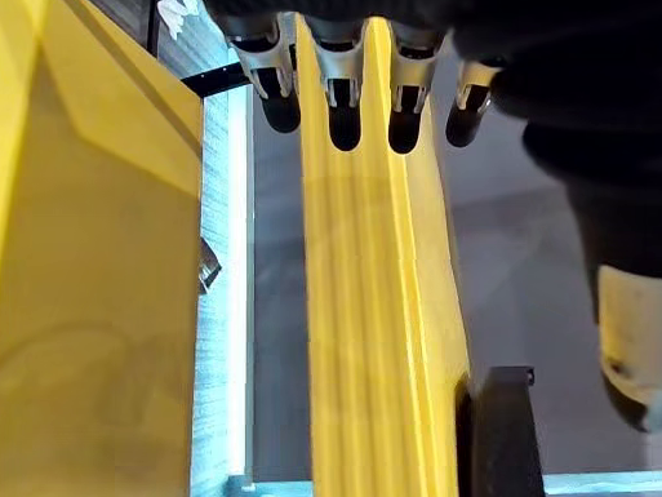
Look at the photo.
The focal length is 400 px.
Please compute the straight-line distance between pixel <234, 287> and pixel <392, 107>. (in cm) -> ~100.3cm
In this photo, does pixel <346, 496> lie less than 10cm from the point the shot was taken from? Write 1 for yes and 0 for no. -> 0
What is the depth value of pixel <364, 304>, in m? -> ~0.169m
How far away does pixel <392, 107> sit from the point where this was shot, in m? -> ~0.139m
